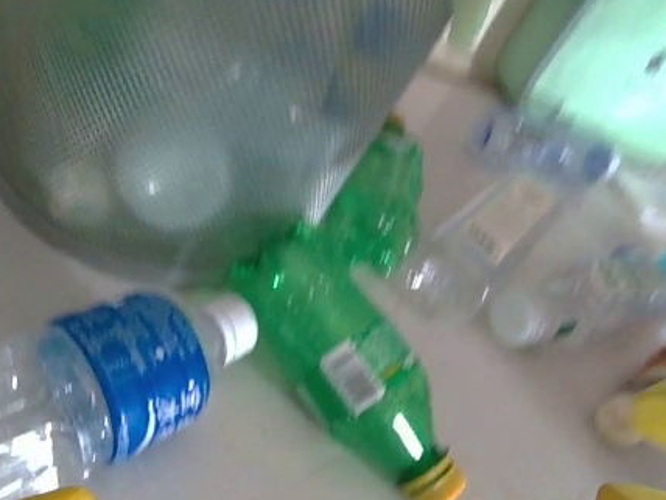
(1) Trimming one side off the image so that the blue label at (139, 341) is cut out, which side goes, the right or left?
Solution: left
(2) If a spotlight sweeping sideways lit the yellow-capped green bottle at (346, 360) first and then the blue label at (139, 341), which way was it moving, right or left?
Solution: left
